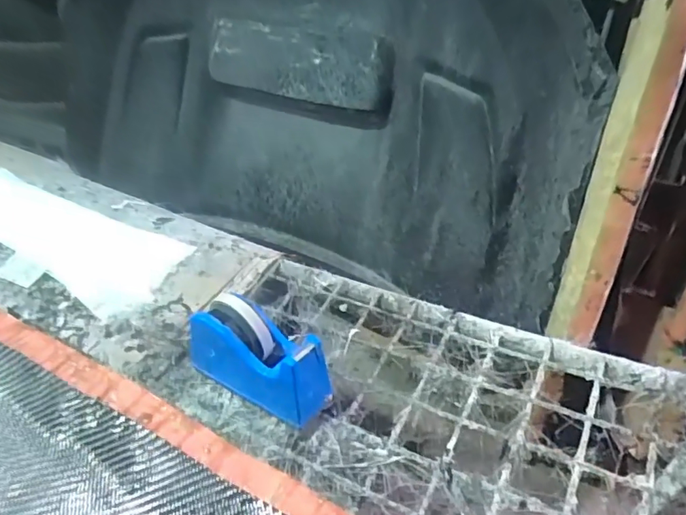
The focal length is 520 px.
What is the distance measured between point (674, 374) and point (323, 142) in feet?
3.67

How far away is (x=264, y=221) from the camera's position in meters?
1.58

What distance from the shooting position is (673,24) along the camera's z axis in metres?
0.84

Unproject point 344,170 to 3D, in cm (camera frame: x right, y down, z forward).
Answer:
(0.4, -23.4, 140.0)

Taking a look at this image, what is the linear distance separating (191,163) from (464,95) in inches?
38.22

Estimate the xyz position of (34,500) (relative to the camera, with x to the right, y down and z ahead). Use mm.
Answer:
(-224, 176, 378)

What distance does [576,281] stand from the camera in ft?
3.60

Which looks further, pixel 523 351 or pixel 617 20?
pixel 617 20

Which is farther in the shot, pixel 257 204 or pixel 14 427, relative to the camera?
pixel 257 204

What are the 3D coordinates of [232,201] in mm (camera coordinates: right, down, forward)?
(-336, -170, 1585)

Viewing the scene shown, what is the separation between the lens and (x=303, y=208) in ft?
4.94

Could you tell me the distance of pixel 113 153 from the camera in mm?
1815

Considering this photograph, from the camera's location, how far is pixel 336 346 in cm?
61.2

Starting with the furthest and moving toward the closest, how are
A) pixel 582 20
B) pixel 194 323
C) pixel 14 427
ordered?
pixel 582 20 > pixel 194 323 > pixel 14 427

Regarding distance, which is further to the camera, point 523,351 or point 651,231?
point 651,231

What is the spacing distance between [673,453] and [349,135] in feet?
3.75

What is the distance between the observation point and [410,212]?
52.58 inches

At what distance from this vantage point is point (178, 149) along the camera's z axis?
174.5cm

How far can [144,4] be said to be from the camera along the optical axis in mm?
1395

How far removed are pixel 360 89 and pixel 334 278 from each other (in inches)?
28.19

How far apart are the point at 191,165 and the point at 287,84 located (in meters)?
0.57

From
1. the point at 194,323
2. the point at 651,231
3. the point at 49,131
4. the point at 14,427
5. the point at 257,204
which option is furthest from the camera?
the point at 49,131

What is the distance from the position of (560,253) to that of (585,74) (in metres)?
0.37
